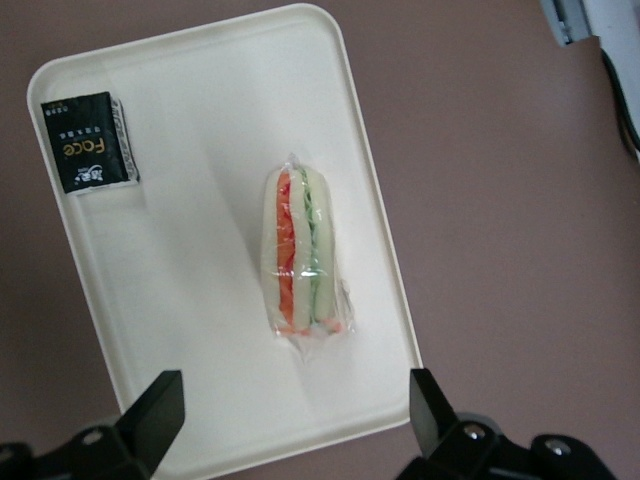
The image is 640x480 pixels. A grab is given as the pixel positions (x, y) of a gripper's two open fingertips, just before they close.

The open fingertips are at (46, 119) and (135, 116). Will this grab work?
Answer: Yes

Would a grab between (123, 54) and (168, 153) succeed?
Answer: No

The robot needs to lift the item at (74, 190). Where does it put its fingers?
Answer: [[62, 197], [151, 174]]

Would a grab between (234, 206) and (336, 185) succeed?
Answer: No

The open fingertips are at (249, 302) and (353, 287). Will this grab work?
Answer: Yes

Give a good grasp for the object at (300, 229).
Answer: [[247, 291], [349, 291]]

